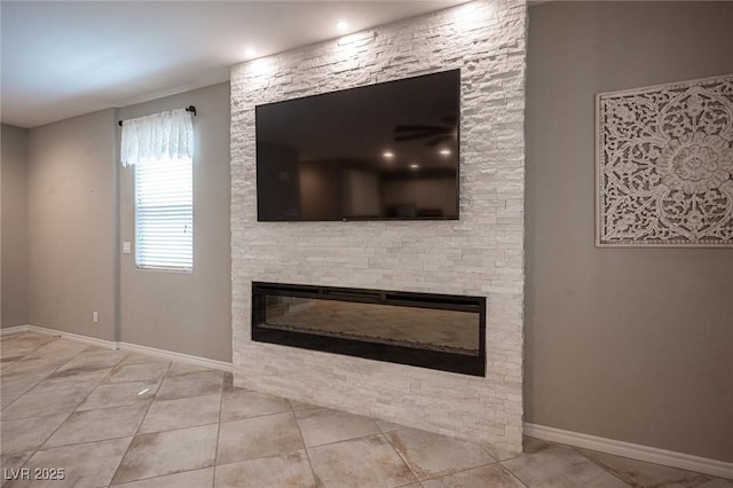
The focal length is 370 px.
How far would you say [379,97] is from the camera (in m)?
2.60

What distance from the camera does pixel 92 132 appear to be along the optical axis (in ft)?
14.8

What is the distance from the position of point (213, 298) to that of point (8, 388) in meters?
1.81

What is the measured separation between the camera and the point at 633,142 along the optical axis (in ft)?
7.19

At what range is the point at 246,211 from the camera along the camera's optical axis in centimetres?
320

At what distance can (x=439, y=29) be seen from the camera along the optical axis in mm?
2459

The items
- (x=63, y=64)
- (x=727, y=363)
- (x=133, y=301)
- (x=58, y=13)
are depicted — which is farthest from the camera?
(x=133, y=301)

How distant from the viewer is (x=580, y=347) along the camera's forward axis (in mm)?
2332

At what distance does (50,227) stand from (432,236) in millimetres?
5192

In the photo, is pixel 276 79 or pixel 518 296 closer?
pixel 518 296

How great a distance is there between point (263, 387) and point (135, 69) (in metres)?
3.04

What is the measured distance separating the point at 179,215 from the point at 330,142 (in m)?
2.12

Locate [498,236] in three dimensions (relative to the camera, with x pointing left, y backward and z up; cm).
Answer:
(-82, -231, 5)

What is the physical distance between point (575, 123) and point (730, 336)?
1.46m

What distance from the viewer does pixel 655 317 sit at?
2.16 m

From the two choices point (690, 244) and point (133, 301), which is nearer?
point (690, 244)

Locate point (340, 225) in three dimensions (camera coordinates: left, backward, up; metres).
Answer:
(0.19, -2.79, 0.14)

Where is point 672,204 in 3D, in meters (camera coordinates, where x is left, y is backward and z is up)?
(-1.74, -2.11, 0.22)

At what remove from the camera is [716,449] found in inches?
80.4

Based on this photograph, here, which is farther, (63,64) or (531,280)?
(63,64)

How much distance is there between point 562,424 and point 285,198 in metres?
2.50

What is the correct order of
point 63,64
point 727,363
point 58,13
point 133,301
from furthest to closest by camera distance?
point 133,301
point 63,64
point 58,13
point 727,363

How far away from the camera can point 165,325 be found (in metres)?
4.04
